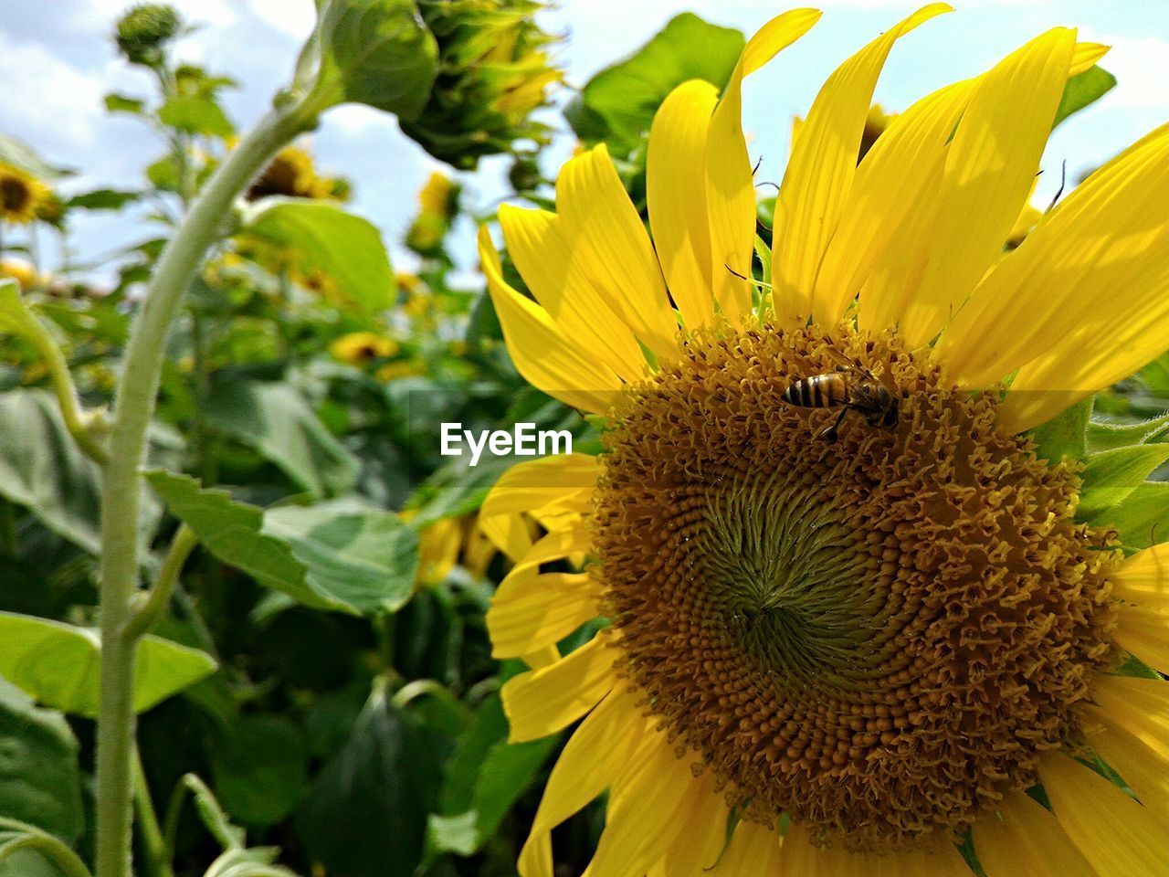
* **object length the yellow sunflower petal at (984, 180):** 38 mm
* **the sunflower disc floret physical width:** 64 mm
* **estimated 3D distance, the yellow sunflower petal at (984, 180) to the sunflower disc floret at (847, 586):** 48 mm
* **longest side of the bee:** 13 mm
